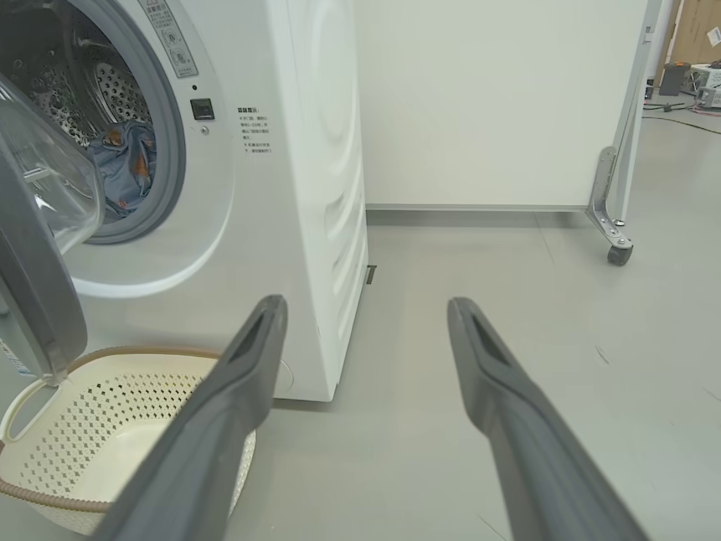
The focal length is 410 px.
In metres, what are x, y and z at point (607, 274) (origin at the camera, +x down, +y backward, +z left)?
(0.008, -0.942, -0.558)

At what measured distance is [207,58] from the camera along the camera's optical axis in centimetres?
38.5

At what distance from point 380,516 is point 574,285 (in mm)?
658

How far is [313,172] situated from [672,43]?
9.884 ft

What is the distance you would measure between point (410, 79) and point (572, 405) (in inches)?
29.43

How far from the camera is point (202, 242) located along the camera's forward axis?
0.504 m

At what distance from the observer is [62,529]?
19.80 inches

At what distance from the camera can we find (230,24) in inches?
14.05

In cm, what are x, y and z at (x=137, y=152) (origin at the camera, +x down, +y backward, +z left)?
(-16.2, -55.2, 30.6)

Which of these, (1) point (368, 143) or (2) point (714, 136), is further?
(2) point (714, 136)

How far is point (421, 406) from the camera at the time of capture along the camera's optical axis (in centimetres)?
66.0

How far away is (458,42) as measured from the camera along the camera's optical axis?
89.4cm

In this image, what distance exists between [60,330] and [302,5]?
1.269ft

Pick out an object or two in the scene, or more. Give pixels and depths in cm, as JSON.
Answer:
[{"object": "clothes", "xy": [126, 167], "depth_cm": 53.7}, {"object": "machine", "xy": [311, 179], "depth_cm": 49.2}]

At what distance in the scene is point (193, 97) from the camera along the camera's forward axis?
1.354 ft

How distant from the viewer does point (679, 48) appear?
97.00 inches

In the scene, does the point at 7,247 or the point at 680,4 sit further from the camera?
the point at 680,4
